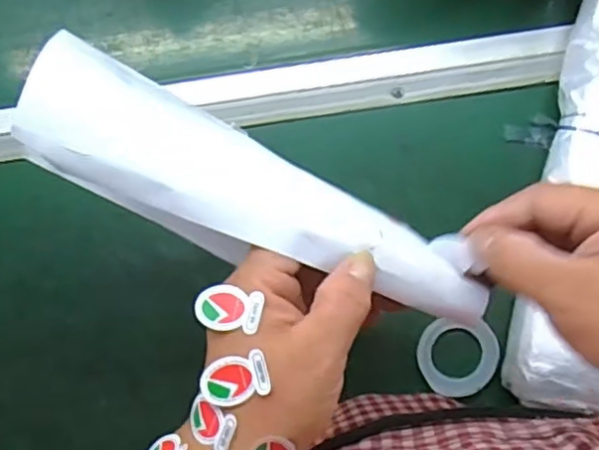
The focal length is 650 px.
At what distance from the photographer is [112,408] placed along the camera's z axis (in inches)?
19.66

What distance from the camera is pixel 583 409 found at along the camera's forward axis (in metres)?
0.44

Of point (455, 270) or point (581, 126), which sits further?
point (581, 126)

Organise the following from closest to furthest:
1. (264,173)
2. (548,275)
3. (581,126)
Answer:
(548,275), (264,173), (581,126)

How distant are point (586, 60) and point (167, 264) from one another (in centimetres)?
33.7

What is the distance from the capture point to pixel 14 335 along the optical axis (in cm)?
48.8

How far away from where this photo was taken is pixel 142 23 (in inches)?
20.01

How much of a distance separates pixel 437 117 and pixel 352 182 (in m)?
0.08

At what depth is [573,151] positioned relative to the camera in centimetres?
45.1

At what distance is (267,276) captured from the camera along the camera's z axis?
27.7 centimetres

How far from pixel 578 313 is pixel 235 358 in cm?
13.9

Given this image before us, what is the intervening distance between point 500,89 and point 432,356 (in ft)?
0.67

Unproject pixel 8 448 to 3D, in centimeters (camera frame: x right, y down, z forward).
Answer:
(-22.5, 17.3, 48.7)

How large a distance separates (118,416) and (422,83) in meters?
0.35

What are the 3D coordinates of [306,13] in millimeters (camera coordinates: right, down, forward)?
(5, -163, 507)

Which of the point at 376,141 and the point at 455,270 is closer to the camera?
the point at 455,270

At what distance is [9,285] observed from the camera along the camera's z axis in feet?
1.61

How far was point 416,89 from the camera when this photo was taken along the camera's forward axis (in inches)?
19.55

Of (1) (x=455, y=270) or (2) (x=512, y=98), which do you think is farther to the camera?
(2) (x=512, y=98)

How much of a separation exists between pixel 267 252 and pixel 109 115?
92 mm

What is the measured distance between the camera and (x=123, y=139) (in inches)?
11.05

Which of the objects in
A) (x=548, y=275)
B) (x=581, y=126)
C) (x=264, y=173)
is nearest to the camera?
(x=548, y=275)

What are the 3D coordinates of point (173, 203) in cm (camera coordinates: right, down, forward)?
(-5.4, -0.9, 27.6)
